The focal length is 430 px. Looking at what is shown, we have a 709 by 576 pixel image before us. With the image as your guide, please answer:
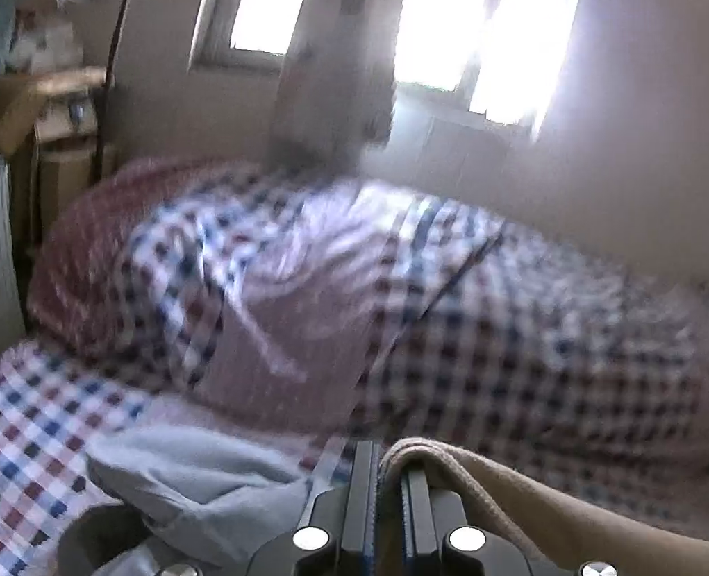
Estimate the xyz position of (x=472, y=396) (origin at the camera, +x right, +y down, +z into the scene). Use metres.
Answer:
(0.179, 0.163, 0.617)

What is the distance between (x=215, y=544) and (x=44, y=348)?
0.527m

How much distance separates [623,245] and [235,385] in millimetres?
999

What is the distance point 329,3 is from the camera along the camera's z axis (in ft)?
2.800

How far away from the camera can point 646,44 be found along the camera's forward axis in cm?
77.3

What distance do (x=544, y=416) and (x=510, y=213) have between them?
1.897 feet

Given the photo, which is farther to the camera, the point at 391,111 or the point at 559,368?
the point at 391,111

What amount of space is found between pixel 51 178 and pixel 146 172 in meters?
0.327

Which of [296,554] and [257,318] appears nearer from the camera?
[296,554]

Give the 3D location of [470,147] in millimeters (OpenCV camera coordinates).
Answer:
(279, -355, 995)

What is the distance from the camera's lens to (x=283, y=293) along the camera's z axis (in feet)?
2.075

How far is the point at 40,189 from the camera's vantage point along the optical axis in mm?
895

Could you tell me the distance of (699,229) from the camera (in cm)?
89.6

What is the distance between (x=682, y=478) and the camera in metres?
0.626

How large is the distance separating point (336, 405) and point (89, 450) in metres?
0.355

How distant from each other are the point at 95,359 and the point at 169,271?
0.647ft

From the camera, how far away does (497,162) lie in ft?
3.249

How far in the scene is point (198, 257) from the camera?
0.649 m

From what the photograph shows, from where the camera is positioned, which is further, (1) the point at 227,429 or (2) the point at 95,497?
(1) the point at 227,429

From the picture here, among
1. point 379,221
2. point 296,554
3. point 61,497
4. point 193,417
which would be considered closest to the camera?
point 296,554

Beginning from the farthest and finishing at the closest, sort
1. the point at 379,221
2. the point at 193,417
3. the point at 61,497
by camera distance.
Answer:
the point at 379,221, the point at 193,417, the point at 61,497

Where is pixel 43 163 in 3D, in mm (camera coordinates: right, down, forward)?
(-809, -354, 866)

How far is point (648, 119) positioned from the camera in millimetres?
845
